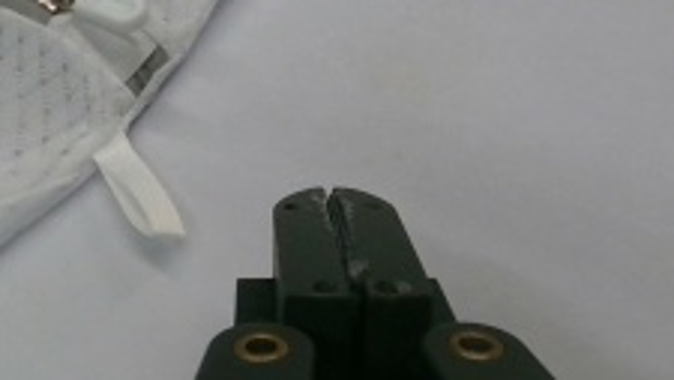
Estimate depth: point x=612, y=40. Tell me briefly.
From the viewpoint of this photo, point x=612, y=40 is 18.4 cm away.
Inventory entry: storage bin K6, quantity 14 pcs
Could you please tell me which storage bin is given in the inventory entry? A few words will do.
Storage bin K6
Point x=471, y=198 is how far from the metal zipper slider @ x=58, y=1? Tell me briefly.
Measured point to point, the metal zipper slider @ x=58, y=1 and point x=471, y=198 are 13.7 cm apart.
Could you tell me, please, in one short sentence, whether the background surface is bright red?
No, the background surface is a pale greyish white.
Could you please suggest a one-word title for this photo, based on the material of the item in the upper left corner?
Fabric
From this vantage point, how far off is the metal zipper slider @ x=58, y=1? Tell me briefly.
The camera is separated from the metal zipper slider @ x=58, y=1 by 19.5 cm.
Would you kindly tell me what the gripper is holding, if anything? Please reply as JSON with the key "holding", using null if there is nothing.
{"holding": null}
